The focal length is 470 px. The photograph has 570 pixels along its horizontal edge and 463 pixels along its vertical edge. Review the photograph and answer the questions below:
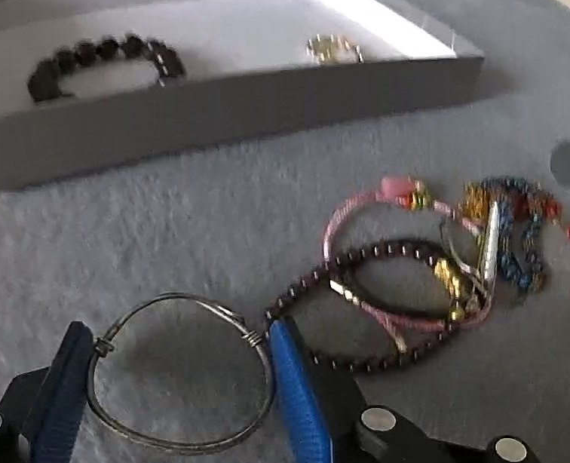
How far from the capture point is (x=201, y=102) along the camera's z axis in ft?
0.583

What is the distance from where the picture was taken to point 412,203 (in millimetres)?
196

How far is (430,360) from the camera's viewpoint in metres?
0.146

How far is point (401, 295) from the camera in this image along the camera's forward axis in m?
0.164

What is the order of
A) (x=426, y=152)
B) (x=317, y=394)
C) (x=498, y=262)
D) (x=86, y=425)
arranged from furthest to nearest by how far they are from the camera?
(x=426, y=152) > (x=498, y=262) > (x=86, y=425) > (x=317, y=394)

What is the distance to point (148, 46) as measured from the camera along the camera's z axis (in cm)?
24.0

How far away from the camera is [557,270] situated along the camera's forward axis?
19.1 centimetres

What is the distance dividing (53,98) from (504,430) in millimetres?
228

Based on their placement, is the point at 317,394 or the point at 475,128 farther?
the point at 475,128

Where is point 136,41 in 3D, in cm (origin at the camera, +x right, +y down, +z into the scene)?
(-8.2, -11.0, 24.1)

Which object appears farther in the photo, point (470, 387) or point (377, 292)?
point (377, 292)

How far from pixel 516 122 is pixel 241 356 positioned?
0.851ft

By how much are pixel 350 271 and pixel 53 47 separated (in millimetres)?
223

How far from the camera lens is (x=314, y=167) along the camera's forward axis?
0.673 ft

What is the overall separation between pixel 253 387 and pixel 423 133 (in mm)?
177

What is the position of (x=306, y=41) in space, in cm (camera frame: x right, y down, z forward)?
(1.9, -12.9, 30.3)

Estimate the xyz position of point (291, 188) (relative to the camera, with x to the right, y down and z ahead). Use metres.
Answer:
(0.003, -0.018, 0.192)

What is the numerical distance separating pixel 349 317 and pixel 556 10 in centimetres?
80.9

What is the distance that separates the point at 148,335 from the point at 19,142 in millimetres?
85

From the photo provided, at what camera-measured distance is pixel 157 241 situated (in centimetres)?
15.9

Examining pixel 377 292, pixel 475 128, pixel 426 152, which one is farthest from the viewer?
pixel 475 128

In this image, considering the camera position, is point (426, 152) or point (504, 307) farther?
point (426, 152)

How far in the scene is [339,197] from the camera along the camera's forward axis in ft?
0.638
